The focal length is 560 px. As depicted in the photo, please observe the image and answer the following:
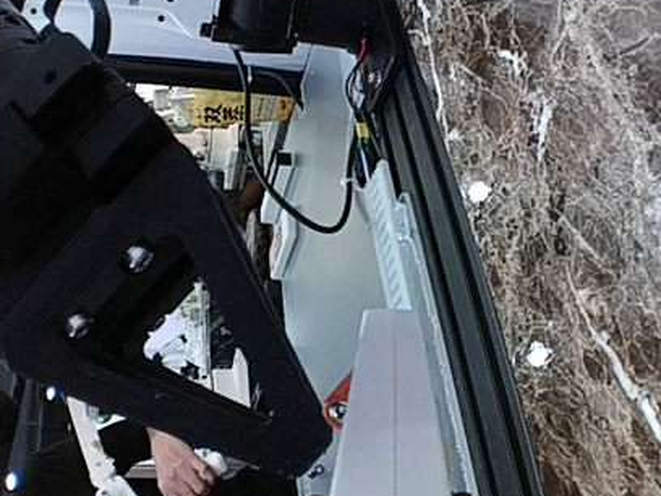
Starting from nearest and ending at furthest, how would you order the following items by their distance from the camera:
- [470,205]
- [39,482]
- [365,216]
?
[470,205], [365,216], [39,482]

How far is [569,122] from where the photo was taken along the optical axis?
0.22 metres

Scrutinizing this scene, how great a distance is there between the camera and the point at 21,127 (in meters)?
0.10

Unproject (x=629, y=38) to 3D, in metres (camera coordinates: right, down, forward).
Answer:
(0.114, -0.082, 0.182)

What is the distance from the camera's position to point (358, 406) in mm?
111

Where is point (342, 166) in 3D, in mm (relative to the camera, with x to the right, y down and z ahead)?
(12, -81, 549)

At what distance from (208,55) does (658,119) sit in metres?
0.67

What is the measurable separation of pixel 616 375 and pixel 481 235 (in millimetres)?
122

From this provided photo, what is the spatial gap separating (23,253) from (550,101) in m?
0.22

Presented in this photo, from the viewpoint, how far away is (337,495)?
79mm

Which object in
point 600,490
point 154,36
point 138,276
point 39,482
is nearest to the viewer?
point 138,276

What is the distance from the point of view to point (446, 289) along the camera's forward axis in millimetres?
329

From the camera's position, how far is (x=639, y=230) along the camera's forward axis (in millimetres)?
180

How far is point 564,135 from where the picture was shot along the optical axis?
0.738 feet

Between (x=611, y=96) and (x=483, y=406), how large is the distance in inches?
6.76

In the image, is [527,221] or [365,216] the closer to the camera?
[527,221]

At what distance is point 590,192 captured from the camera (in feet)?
0.68

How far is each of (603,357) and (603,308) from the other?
0.063 feet

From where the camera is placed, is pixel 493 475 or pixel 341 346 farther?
pixel 341 346

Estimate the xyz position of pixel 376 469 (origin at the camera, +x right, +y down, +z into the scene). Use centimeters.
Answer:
(0.7, 3.6, 8.6)

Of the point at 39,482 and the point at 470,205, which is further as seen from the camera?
the point at 39,482

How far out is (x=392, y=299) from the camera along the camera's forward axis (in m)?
0.41
